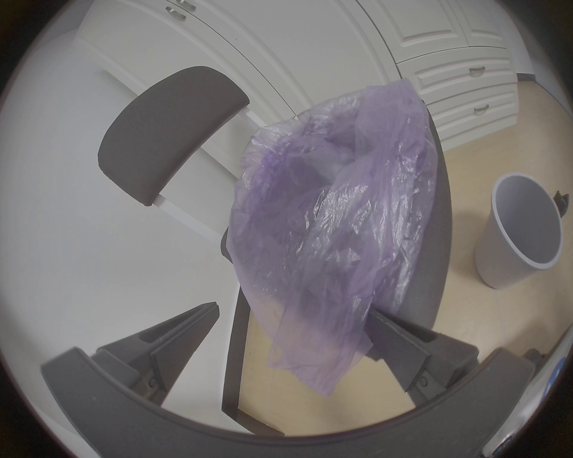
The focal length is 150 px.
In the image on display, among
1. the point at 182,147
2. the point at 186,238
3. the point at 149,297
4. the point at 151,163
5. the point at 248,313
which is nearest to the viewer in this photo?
the point at 151,163

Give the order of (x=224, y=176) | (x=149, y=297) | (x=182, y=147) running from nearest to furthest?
1. (x=182, y=147)
2. (x=149, y=297)
3. (x=224, y=176)

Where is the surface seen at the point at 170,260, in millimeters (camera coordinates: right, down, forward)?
(-487, 126, 551)

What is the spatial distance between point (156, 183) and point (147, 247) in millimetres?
417

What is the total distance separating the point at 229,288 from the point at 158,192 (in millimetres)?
612

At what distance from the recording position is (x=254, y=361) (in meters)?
0.570

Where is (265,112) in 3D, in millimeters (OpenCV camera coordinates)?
(-75, -426, 474)

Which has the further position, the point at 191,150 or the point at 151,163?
the point at 191,150

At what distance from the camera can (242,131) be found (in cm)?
53.4

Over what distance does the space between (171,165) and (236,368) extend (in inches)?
33.19

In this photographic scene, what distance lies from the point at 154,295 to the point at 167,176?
48.4 cm

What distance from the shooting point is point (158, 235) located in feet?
1.761

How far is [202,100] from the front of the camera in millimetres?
271

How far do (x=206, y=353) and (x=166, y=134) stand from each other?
2.575ft

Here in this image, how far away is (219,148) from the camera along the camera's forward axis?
23.43 inches

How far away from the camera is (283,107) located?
0.457 metres

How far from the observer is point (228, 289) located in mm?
736

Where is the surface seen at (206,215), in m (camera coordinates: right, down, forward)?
(-0.423, -0.080, 0.763)

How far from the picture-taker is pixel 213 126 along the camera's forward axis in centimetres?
30.7

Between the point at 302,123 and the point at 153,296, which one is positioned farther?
the point at 153,296

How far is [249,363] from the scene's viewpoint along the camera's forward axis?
0.575 m

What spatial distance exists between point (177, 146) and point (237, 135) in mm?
357

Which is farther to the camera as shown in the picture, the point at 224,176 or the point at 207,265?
the point at 224,176
